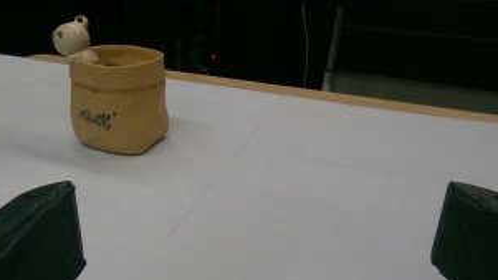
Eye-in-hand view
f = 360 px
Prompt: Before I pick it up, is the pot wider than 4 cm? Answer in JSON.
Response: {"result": true}

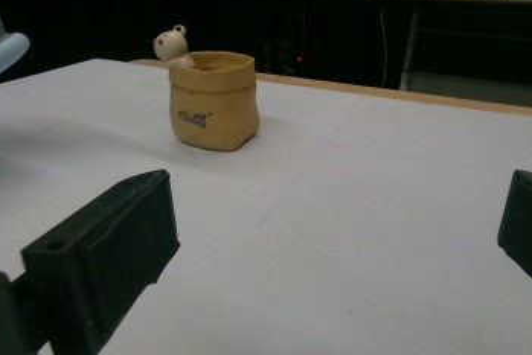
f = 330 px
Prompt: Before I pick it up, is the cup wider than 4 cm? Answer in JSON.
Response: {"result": true}

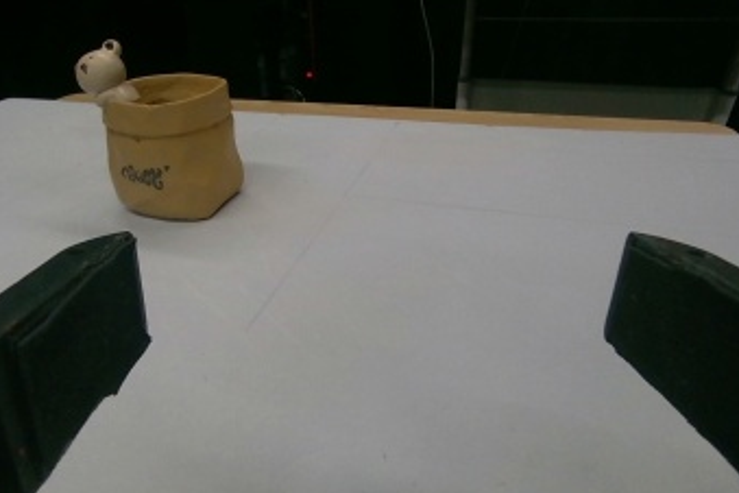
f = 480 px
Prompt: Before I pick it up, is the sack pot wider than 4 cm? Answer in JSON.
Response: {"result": true}

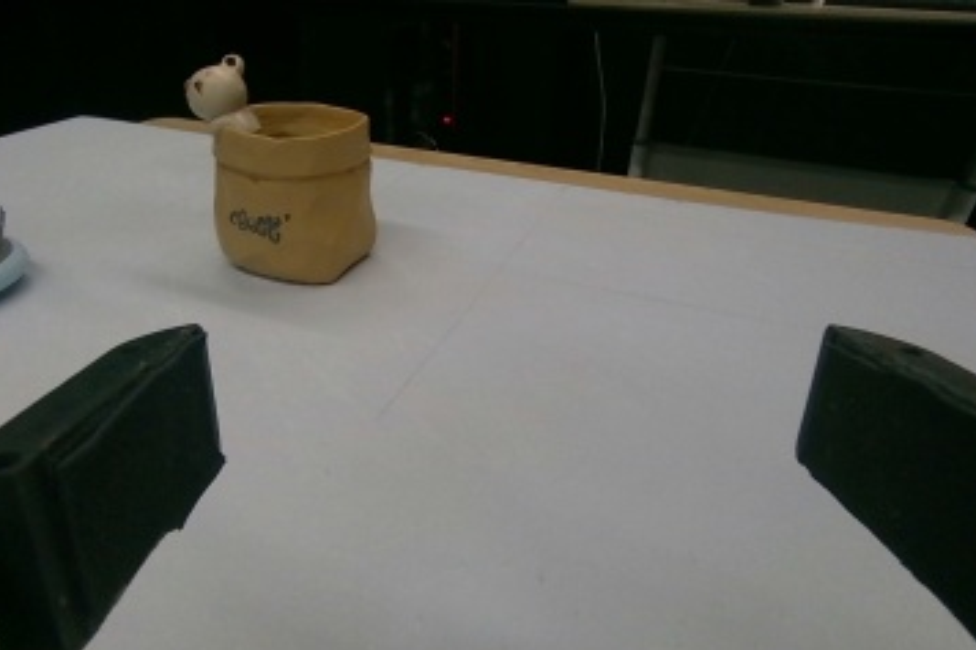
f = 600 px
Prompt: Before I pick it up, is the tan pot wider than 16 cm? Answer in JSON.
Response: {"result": false}

